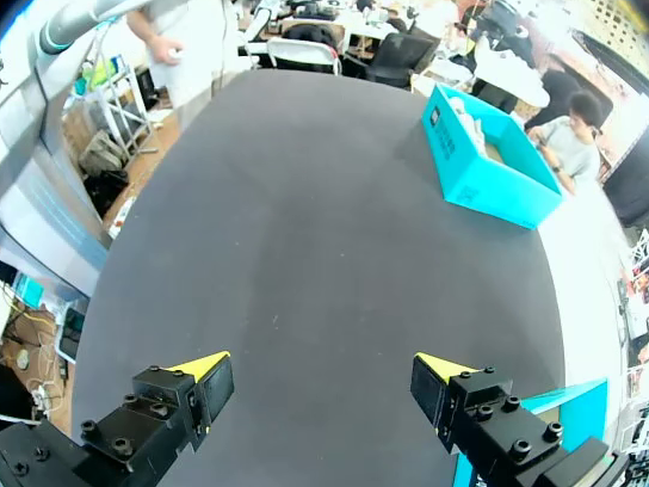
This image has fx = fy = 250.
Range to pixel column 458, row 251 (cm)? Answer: 42.7
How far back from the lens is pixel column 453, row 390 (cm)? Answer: 6.5
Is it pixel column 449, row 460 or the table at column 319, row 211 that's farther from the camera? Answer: table at column 319, row 211
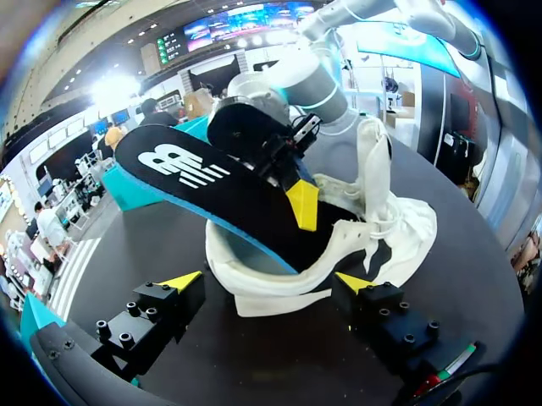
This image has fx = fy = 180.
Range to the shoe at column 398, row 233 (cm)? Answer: 14.3
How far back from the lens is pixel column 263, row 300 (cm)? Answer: 16.9
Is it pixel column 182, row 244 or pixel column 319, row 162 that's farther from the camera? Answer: pixel column 319, row 162
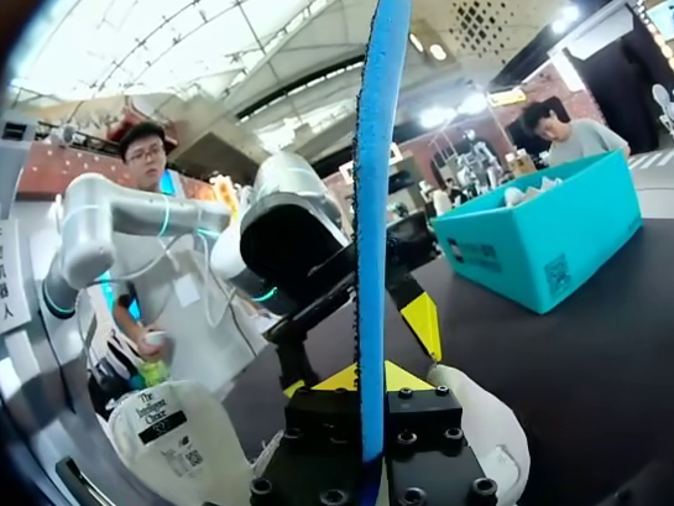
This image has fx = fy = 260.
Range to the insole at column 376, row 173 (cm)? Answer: 5.8
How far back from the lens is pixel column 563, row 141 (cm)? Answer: 96.1
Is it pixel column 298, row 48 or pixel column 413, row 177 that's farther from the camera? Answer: pixel column 413, row 177
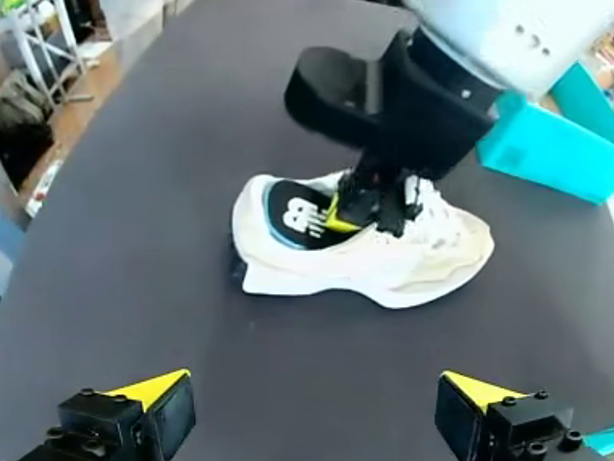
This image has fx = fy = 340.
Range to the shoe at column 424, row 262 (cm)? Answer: 31.6
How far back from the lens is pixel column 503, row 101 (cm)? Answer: 41.8
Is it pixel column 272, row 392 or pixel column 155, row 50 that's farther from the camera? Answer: pixel column 155, row 50
